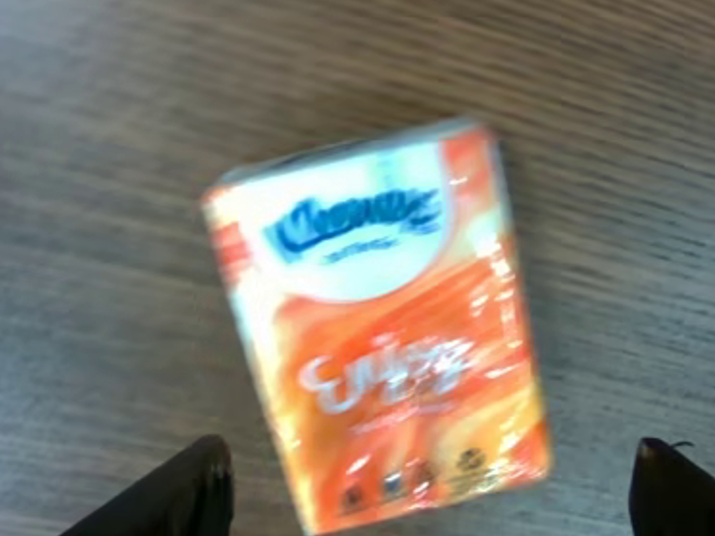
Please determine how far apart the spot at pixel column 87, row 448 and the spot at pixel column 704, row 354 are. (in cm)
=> 14.9
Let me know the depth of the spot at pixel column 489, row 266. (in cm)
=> 11.5
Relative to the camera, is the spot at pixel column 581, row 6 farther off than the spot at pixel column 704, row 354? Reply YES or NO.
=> NO.
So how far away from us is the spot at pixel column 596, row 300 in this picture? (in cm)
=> 14.4
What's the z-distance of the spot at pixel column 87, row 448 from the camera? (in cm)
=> 15.1
